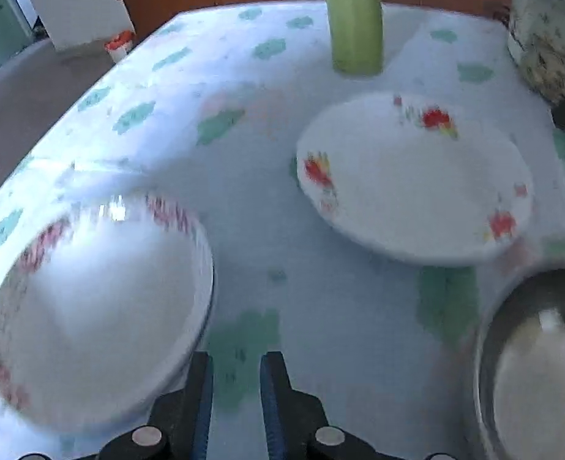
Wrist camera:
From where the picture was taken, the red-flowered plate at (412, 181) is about 283mm away.
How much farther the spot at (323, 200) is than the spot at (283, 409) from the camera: 163mm.
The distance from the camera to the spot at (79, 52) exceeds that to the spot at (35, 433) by 3001mm.
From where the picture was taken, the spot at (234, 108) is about 383mm away.
